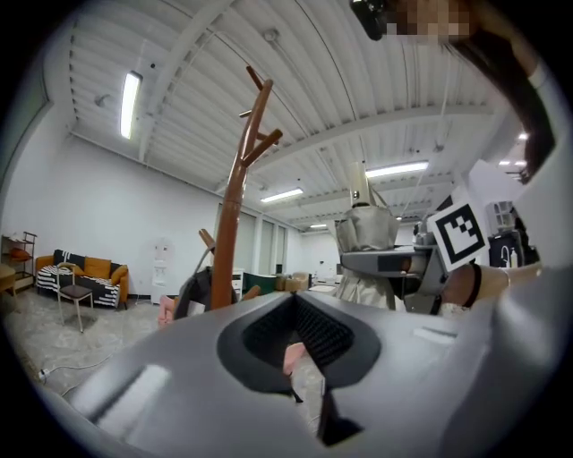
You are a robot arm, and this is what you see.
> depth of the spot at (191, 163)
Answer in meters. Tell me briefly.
It's about 2.29m away.
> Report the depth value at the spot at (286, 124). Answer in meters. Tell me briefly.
Close to 1.61m.
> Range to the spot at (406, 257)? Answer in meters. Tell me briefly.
Maybe 0.12m.
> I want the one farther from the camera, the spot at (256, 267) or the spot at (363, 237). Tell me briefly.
That would be the spot at (256, 267).
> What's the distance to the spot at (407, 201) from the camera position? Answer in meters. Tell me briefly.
I'd estimate 3.40m.
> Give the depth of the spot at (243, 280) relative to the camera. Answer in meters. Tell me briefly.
The spot at (243, 280) sits about 3.61m away.
